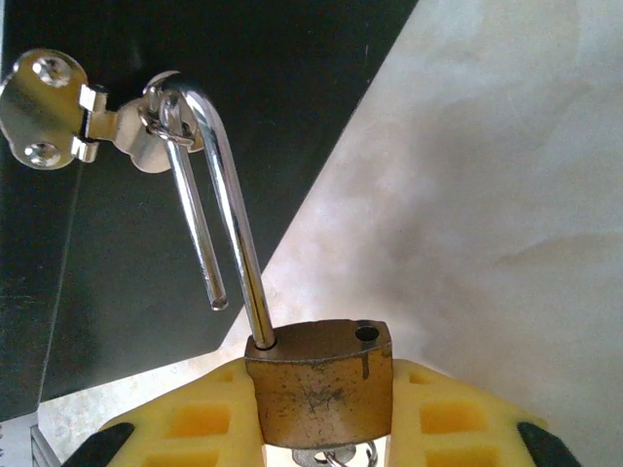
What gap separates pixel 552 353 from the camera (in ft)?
0.270

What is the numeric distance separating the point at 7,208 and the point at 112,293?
0.147 ft

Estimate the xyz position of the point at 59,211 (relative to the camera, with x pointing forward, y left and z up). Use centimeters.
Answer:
(9.1, 6.0, 0.6)

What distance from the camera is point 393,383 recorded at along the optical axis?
0.259 ft

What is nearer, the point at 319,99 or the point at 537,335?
the point at 537,335

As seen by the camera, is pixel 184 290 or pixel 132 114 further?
pixel 184 290

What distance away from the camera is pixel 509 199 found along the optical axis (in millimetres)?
87

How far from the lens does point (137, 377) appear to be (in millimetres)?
254

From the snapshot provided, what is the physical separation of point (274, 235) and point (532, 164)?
3.37 inches

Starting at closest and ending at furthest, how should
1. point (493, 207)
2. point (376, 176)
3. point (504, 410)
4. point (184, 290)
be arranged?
point (504, 410), point (493, 207), point (376, 176), point (184, 290)

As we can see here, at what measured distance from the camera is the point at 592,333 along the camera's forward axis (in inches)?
3.03

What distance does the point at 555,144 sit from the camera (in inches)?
3.14

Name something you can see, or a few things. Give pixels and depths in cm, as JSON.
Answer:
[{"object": "hasp", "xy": [58, 107], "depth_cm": 7.4}]

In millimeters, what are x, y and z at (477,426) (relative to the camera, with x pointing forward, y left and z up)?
(64, -28, -32)

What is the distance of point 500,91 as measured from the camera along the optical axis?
3.42 inches

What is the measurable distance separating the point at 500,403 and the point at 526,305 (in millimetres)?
26

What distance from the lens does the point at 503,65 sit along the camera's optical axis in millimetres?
86

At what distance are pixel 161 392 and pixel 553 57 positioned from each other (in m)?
0.243
